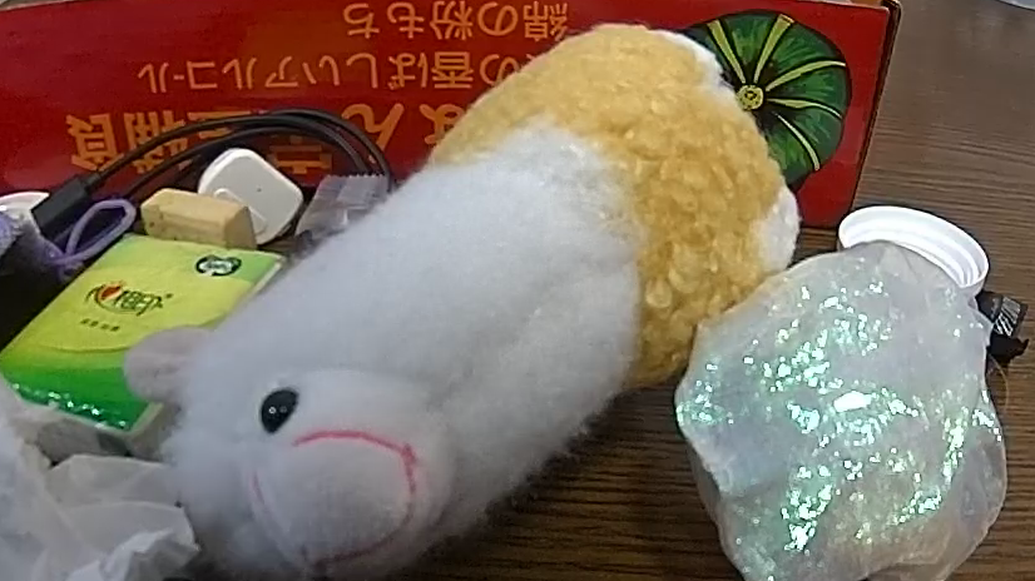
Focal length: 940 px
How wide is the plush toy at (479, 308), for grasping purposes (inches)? That'd be about 1.7 in.
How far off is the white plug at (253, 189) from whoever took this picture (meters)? I'd say 0.243 m.
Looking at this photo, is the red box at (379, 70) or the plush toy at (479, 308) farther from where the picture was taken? It's the red box.
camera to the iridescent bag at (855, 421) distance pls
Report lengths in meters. Estimated at 0.120 m.
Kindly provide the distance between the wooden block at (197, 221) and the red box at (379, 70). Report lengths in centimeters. Roughly 6.3 cm in a straight line.
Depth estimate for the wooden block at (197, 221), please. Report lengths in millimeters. It's about 228 mm away.
